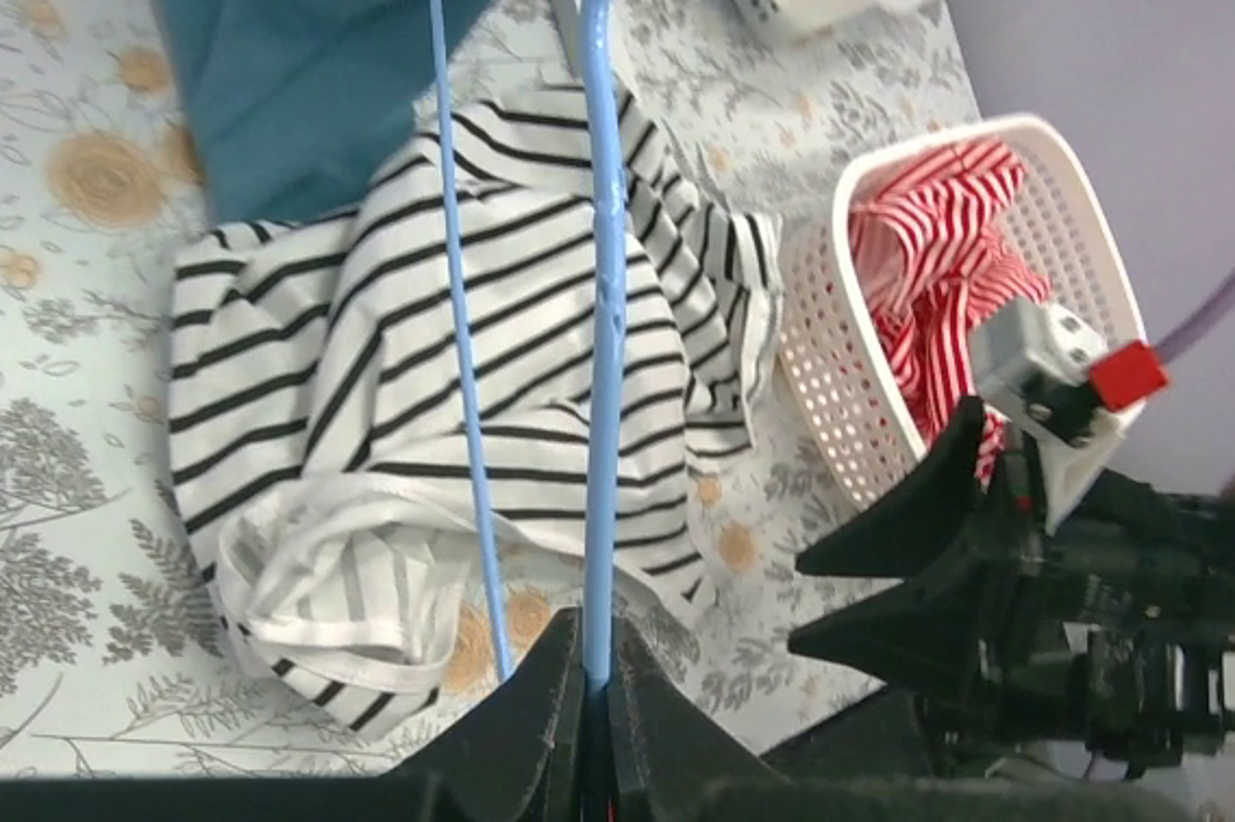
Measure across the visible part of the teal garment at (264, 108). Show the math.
True span: about 9.2 cm
Opposite edges: (185, 108), (409, 108)
Apparent span = 409 - 185 = 224 px
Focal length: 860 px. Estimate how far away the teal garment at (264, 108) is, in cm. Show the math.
Distance from the camera = focal length * true span / apparent span = 860 * 9.2 / 224 = 35.3 cm
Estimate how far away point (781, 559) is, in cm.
51.8
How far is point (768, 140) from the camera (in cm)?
58.2
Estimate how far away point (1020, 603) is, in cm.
32.9
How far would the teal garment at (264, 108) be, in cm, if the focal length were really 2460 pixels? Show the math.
Distance from the camera = focal length * true span / apparent span = 2460 * 9.2 / 224 = 101.0 cm
